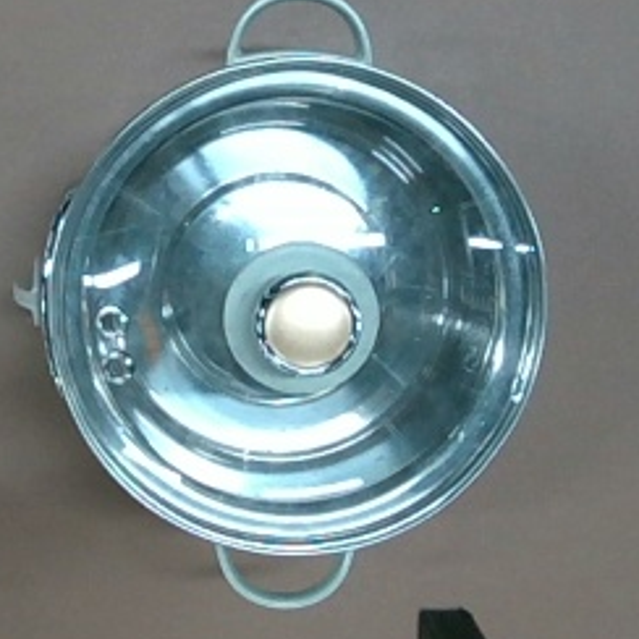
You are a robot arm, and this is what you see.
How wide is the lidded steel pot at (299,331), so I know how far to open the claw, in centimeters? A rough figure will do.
24 cm.
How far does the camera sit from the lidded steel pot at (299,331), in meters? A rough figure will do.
0.44 m.
